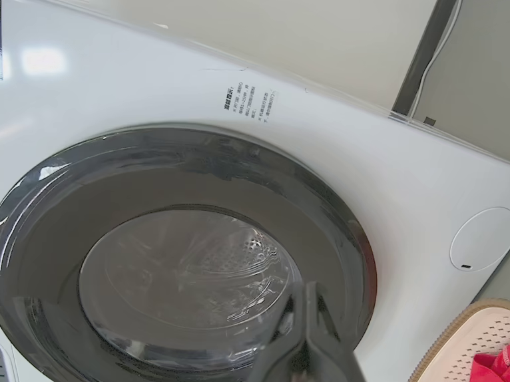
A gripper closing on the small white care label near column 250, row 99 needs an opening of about 0.034 meters.
